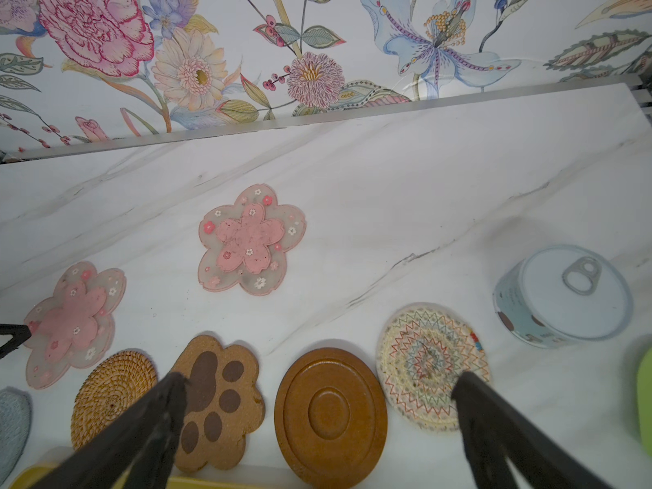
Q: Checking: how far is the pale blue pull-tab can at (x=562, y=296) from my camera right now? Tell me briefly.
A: Close to 9.0 inches.
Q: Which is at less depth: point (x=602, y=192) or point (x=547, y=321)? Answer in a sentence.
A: I'd say point (x=547, y=321).
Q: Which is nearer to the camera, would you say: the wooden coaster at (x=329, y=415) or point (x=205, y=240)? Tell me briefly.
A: Closer: the wooden coaster at (x=329, y=415)
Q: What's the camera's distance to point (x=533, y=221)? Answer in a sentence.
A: Point (x=533, y=221) sits about 12.3 inches away.
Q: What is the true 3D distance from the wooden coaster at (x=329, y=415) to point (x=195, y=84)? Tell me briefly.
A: Around 18.8 inches, point to point.
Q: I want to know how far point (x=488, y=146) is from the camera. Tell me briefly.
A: Estimated at 14.0 inches.
